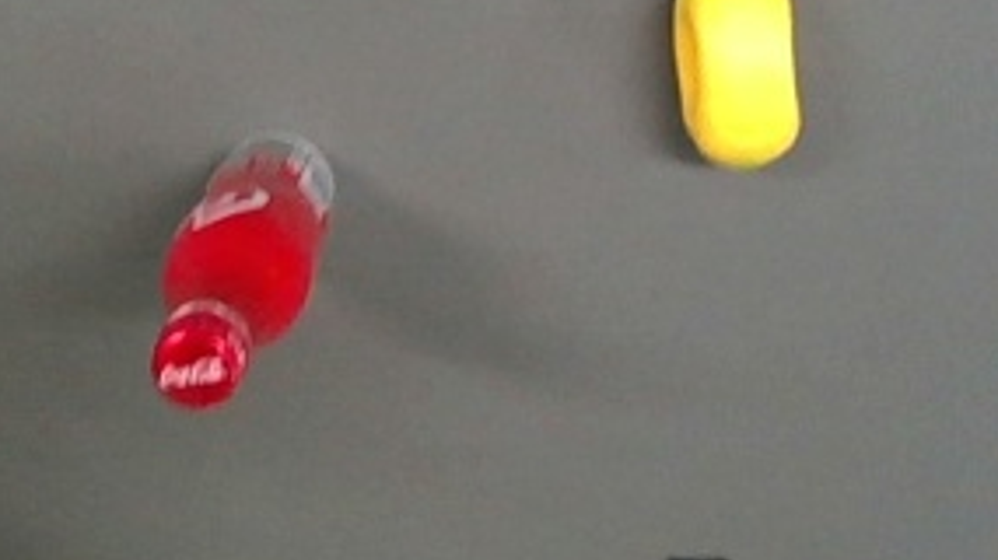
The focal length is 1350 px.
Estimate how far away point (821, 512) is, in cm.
59.2
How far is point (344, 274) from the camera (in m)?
0.58
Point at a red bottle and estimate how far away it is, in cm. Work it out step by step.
Position in the image: (243, 253)
Edges: (170, 248), (306, 294)
Apparent size = √((306 − 170)² + (294 − 248)²) = 144 px
Physical size ≈ 4.9 cm
Depth = focal length × physical size / apparent size = 1350 × 4.9 / 144 = 45.9 cm
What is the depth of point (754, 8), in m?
0.50
